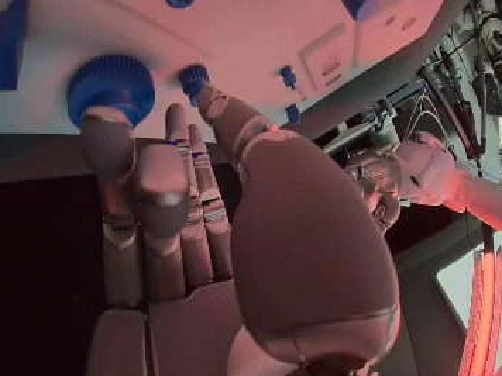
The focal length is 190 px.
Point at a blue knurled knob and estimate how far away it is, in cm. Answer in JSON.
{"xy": [109, 88], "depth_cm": 9.3}
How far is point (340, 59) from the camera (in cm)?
19.7
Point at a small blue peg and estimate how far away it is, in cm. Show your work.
Location: (195, 80)
Endpoints: (183, 91), (208, 78)
Apparent size = √((208 - 183)² + (91 - 78)²) = 28 px
Actual size ≈ 2.0 cm
Depth = focal length · actual size / apparent size = 190 · 2.0 / 28 = 13.6 cm
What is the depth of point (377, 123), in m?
1.364
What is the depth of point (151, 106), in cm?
12.4
